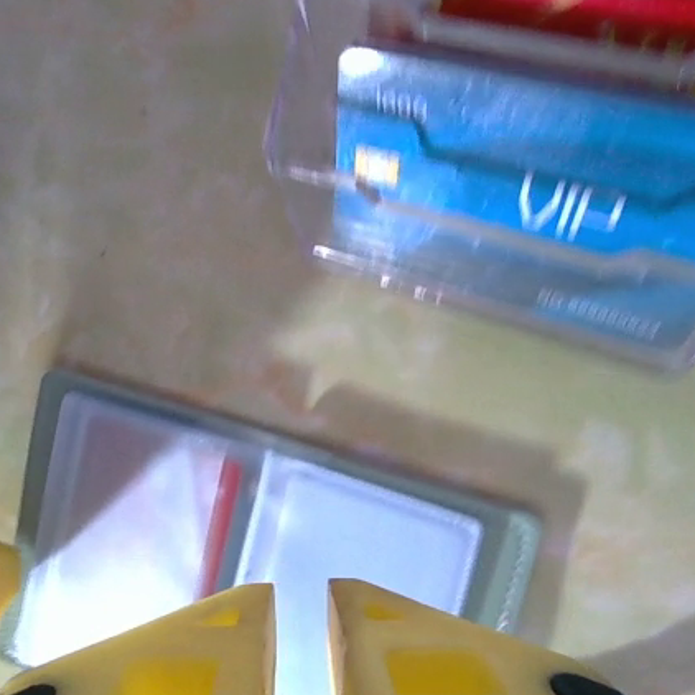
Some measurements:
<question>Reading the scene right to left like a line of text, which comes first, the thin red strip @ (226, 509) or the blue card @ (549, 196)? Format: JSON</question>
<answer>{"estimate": "the blue card"}</answer>
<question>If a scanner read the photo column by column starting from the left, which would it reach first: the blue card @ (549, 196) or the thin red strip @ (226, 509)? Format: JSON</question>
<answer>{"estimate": "the thin red strip"}</answer>
